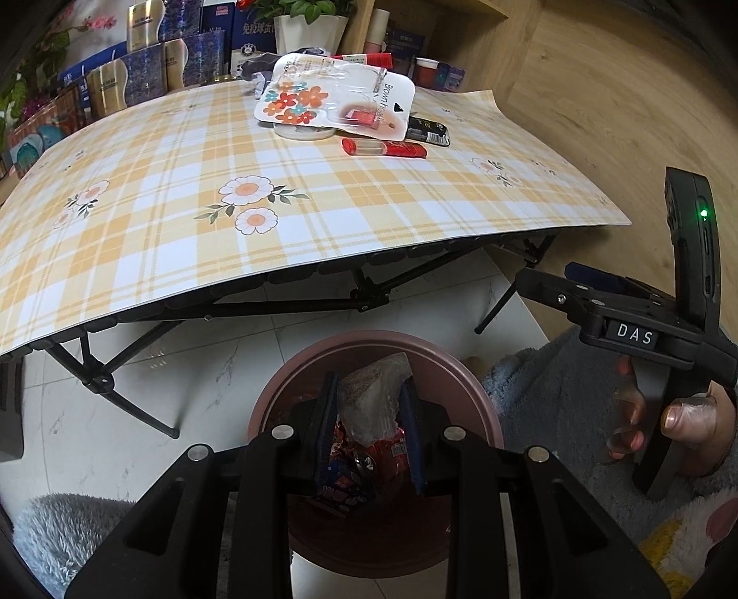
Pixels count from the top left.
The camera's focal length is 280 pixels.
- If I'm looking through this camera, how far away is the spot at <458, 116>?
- roughly 0.43 m
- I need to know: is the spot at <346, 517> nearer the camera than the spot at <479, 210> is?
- no
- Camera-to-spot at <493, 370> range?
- roughly 0.42 m
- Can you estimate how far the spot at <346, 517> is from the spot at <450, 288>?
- roughly 0.70 m
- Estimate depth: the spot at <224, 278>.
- roughly 0.13 m
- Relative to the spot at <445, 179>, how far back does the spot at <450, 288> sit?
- roughly 0.62 m
